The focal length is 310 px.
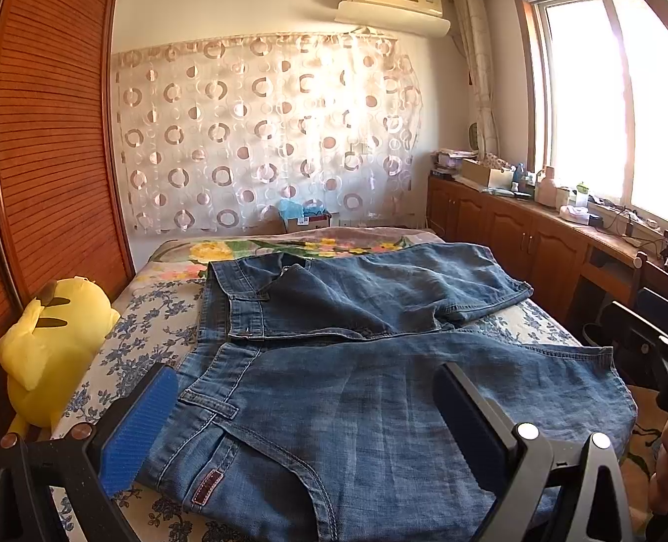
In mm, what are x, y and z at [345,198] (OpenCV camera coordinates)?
(86, -527, 2215)

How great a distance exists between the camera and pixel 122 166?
1664mm

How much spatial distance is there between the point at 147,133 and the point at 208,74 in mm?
565

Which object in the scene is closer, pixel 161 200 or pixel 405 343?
pixel 405 343

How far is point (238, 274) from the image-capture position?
18.75 inches

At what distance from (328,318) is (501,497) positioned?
0.333 meters

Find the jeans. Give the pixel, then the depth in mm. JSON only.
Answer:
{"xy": [361, 395], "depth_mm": 266}

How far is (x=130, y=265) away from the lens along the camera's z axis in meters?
1.161

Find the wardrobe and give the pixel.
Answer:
(39, 148)

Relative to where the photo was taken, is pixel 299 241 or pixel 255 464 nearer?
pixel 255 464

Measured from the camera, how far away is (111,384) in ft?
0.858

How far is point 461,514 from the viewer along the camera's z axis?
15.0 centimetres

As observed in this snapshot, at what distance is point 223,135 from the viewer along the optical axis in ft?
5.961

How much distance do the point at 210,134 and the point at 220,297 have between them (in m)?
1.769

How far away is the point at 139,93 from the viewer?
151.2 cm

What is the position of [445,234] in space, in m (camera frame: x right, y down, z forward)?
(0.836, -0.277, 2.195)

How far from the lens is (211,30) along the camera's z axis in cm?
149.9

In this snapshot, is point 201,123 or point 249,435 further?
point 201,123

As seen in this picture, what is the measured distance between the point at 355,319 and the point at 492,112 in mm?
2237

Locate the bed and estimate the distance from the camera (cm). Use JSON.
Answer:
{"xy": [153, 326], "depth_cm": 37.2}

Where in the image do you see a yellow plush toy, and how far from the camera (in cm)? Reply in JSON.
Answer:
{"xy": [54, 341], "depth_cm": 41.9}
